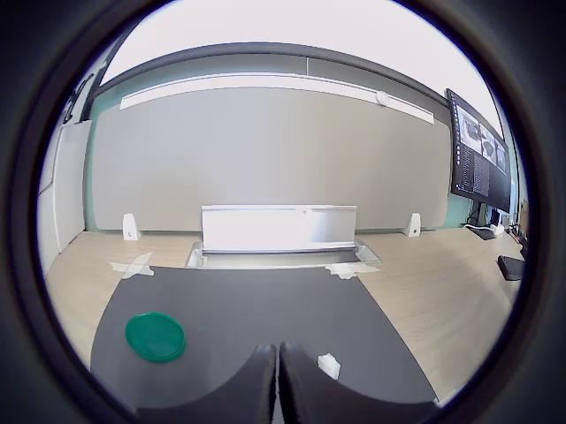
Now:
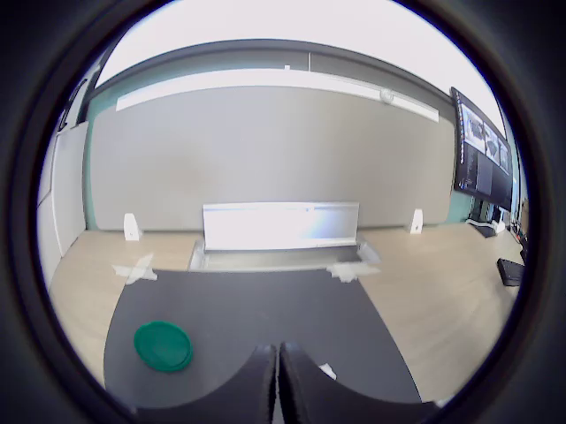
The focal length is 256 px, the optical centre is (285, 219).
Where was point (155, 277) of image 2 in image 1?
[151, 273]
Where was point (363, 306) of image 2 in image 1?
[363, 301]
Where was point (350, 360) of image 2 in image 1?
[354, 353]
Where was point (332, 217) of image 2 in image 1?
[330, 219]
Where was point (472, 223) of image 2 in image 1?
[471, 227]
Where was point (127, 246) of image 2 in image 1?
[125, 245]
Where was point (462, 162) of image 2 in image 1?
[458, 163]
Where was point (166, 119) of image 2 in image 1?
[169, 119]
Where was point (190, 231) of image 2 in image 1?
[189, 233]
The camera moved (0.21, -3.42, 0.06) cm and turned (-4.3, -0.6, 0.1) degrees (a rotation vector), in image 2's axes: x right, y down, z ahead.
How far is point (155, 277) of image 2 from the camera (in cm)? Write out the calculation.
Same point in image 1: (151, 273)
Lens distortion: too large to triangulate
Estimated depth ≈ 34.8 cm
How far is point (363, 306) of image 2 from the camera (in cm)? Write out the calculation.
Same point in image 1: (363, 301)
Lens distortion: too large to triangulate
Estimated depth ≈ 32.1 cm
